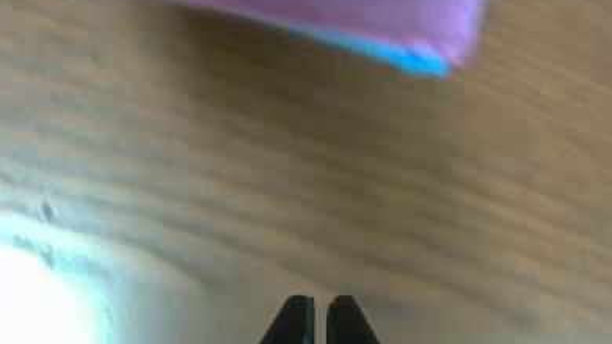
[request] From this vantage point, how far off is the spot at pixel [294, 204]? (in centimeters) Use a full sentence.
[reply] Along the camera's viewing axis, the spot at pixel [294, 204] is 22.1 centimeters out.
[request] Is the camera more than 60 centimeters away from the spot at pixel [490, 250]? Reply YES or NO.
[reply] NO.
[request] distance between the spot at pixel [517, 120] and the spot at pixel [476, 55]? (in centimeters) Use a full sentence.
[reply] In the real scene, the spot at pixel [517, 120] and the spot at pixel [476, 55] are separated by 4.0 centimeters, point to point.
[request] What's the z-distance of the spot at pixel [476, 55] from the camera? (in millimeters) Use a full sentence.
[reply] The spot at pixel [476, 55] appears at a camera distance of 237 millimeters.
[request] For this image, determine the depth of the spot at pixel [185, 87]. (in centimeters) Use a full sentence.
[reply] The z-distance from the camera to the spot at pixel [185, 87] is 19.9 centimeters.
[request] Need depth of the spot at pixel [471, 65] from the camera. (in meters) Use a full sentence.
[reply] Along the camera's viewing axis, the spot at pixel [471, 65] is 0.237 meters out.
